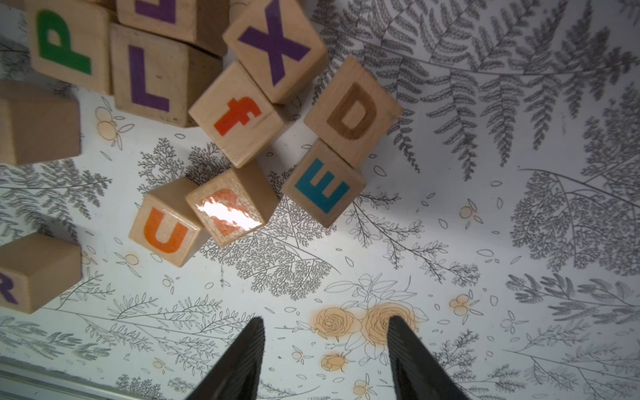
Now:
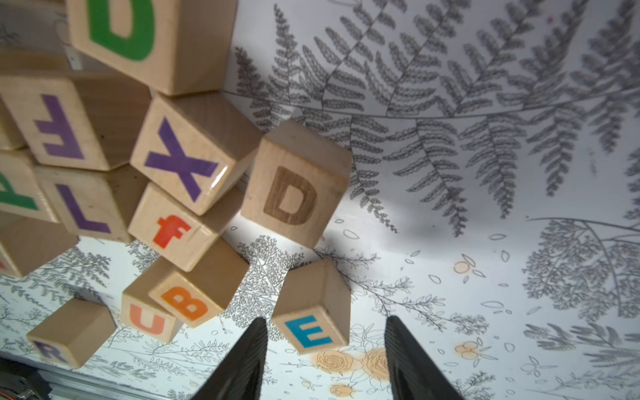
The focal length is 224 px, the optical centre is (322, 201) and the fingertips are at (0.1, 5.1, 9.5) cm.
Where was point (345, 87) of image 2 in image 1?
[403, 31]
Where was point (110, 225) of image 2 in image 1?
[172, 103]
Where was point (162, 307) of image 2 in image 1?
[195, 216]
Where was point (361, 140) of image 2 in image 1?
[406, 80]
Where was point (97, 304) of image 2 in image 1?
[67, 242]
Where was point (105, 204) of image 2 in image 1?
[176, 76]
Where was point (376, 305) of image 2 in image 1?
[388, 251]
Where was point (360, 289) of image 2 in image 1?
[376, 233]
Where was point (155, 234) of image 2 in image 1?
[219, 117]
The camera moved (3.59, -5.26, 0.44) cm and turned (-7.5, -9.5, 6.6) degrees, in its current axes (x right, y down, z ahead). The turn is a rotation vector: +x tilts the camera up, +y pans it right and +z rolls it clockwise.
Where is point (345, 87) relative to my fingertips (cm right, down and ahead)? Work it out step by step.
Match in image 1: (403, 31)
Lens distortion: small
Without the rotation = (403, 31) rotated by (7.5, 9.5, -6.6) degrees = (435, -50)
Parallax in y = -50 - 87 = -137 px
Pixels from centre = -50 - 201 = -251 px
Depth = (focal length × move down - pixels from centre × move ahead) / parallax = (224 × (-5.26) - (-251) × 0.44) / (-137) = (-1178.24 - (-110.44)) / (-137) = -1067.8 / (-137) = 7.8 cm
Right of the camera ≈ 0.8 cm
Down from the camera ≈ -3.7 cm
From the fingertips = (right, down, depth) - fingertips = (0.8, -3.7, 7.8) - (0.1, 5.1, 9.5) = (0.7, -8.8, -1.7) cm
Between the fingers? no
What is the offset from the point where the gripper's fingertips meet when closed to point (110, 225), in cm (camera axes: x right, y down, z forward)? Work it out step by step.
Match in image 1: (172, 103)
Lens distortion: small
Without the rotation = (172, 103) rotated by (7.5, 9.5, -6.6) degrees = (203, 93)
Parallax in y = 93 - 225 = -132 px
Pixels from centre = 93 - 201 = -108 px
Depth = (focal length × move down - pixels from centre × move ahead) / parallax = (224 × (-5.26) - (-108) × 0.44) / (-132) = (-1178.24 - (-47.52)) / (-132) = -1130.72 / (-132) = 8.6 cm
Right of the camera = (x - centre x) × depth / focal length = (110 - 322) × 8.6 / 224 = -8.1 cm
Down from the camera = (y - centre y) × depth / focal length = (225 - 201) × 8.6 / 224 = 0.9 cm
From the fingertips = (right, down, depth) - fingertips = (-8.1, 0.9, 8.6) - (0.1, 5.1, 9.5) = (-8.2, -4.2, -0.9) cm
Between the fingers? no
